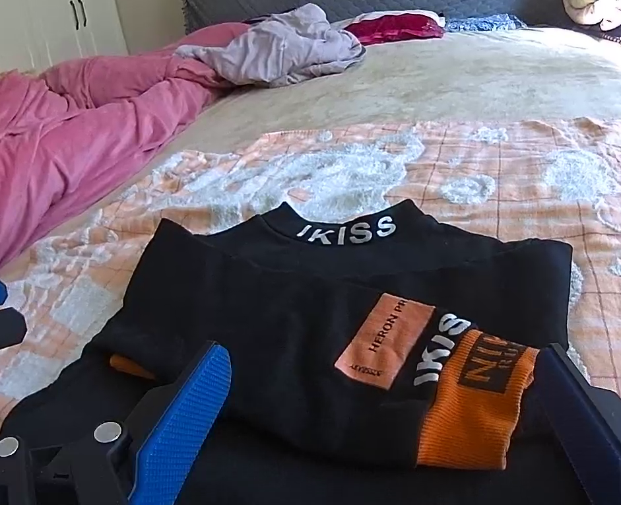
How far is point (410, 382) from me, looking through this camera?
It's about 227 mm away.
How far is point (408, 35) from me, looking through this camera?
Its depth is about 1417 mm.
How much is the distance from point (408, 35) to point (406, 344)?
They're about 1519 mm apart.
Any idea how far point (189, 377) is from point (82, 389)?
That's roughly 251 mm.
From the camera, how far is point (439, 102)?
Looks like 691 mm.
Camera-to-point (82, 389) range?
I'd say 279 mm.
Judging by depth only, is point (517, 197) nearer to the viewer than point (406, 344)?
no
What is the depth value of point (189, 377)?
That's 99 mm.
